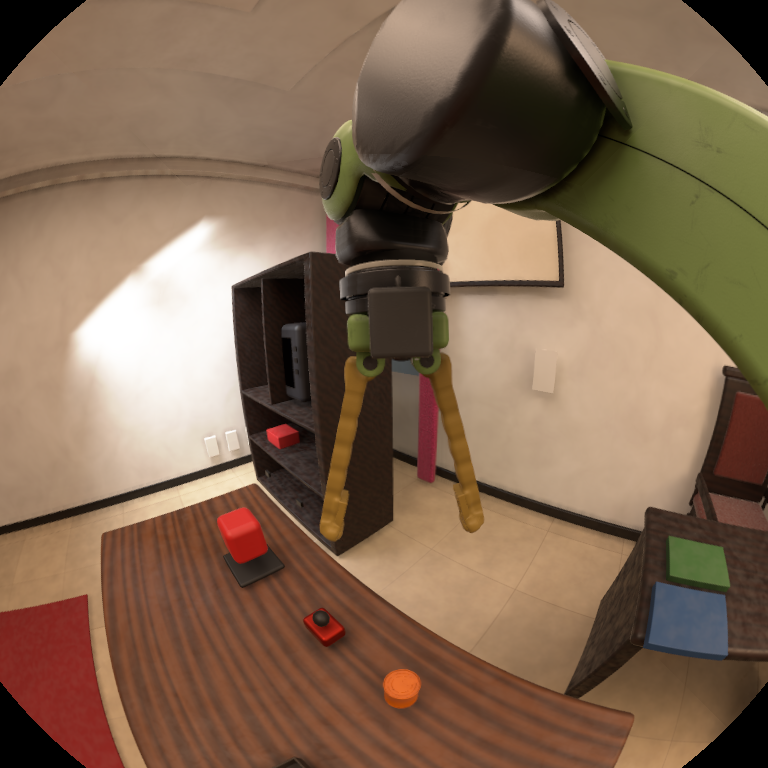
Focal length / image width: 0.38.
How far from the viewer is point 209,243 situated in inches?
82.32

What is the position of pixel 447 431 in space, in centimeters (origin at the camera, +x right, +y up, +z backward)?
(4.3, -3.2, -19.3)

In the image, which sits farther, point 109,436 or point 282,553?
point 109,436

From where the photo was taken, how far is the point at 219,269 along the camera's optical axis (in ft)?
7.29

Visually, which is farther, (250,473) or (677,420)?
(250,473)

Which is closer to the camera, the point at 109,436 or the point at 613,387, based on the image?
the point at 613,387

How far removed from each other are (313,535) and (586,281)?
7.886 ft

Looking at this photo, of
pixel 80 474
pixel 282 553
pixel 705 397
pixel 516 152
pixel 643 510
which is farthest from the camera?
pixel 80 474

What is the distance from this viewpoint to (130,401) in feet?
5.95

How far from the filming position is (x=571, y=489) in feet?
5.54

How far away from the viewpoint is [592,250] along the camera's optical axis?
1.33m

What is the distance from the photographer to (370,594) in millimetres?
578

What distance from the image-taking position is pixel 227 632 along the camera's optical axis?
417 millimetres

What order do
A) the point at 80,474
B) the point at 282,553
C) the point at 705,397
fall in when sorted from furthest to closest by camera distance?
the point at 80,474 > the point at 705,397 > the point at 282,553

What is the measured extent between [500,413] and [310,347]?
1.44 metres

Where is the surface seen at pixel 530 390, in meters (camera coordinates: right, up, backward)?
(0.999, -0.044, -1.828)

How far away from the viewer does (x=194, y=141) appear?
1.41m

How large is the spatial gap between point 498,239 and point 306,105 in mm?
1662

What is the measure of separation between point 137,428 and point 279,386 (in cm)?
149.2

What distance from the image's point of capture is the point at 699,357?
0.96 metres

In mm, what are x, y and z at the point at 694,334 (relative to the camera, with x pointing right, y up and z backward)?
(1762, 281, -968)

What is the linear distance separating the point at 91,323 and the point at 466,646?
3.25m

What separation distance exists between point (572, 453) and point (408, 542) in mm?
1254
